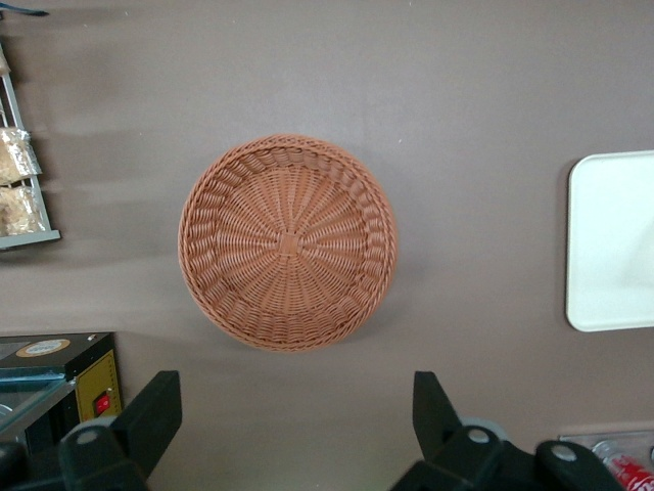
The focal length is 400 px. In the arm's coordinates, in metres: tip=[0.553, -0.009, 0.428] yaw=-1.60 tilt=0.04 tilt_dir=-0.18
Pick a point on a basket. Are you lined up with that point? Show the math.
Basket: pixel (289, 234)
Where the gripper would land: (317, 252)
Error right in the image: about -0.041 m
Error up in the image: about 0.026 m
Image right, in the arm's axes = (cos(yaw), sin(yaw)) = (cos(-1.60), sin(-1.60)) = (-0.029, -1.000)
Image up, in the arm's axes = (-sin(yaw), cos(yaw)) = (1.000, -0.029)
Move = error right * image right + error up * image up = -0.041 * (-0.029, -1.000) + 0.026 * (1.000, -0.029) = (0.027, 0.040) m
Goal = tip + move = (0.553, -0.009) + (0.027, 0.040) = (0.580, 0.031) m
Length of the move = sqrt(0.027^2 + 0.040^2) = 0.048 m
Lined up (within 0.02 m)? 0.048 >= 0.02, so no
